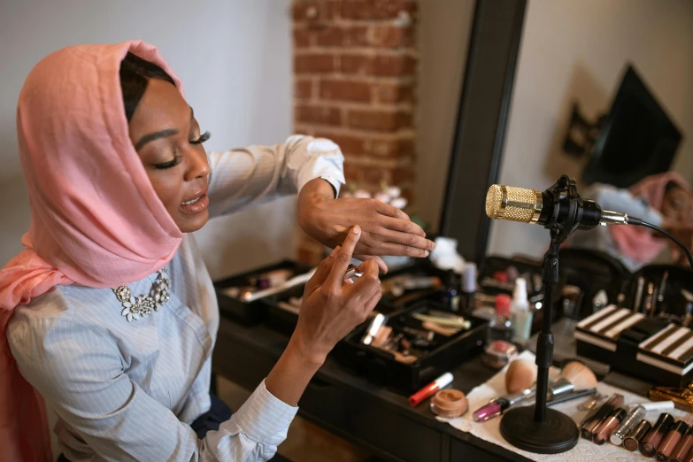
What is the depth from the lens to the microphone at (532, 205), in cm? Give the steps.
Opposite edges: (485, 199), (628, 219)
Physical size across the view ≈ 18.6 cm
Size in the image = √((628 - 485)² + (219 - 199)²) = 144 px
Focal length ≈ 580 px
Distance from the camera = focal length × physical size / size in the image = 580 × 18.6 / 144 = 74.9 cm
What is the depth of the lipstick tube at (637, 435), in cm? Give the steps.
Opposite edges: (646, 420), (627, 450)
Physical size across the view ≈ 5.0 cm
Size in the image = √((646 - 627)² + (450 - 420)²) = 36 px
Distance from the camera = focal length × physical size / size in the image = 580 × 5.0 / 36 = 80.6 cm
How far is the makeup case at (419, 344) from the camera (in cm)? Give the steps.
Opposite edges: (332, 353), (487, 321)
Physical size across the view ≈ 27.1 cm
Size in the image = √((487 - 332)² + (353 - 321)²) = 158 px
Distance from the camera = focal length × physical size / size in the image = 580 × 27.1 / 158 = 99.5 cm
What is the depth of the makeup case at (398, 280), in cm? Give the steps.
Opposite edges: (264, 318), (441, 280)
Physical size across the view ≈ 37.2 cm
Size in the image = √((441 - 264)² + (318 - 280)²) = 181 px
Distance from the camera = focal length × physical size / size in the image = 580 × 37.2 / 181 = 119.2 cm
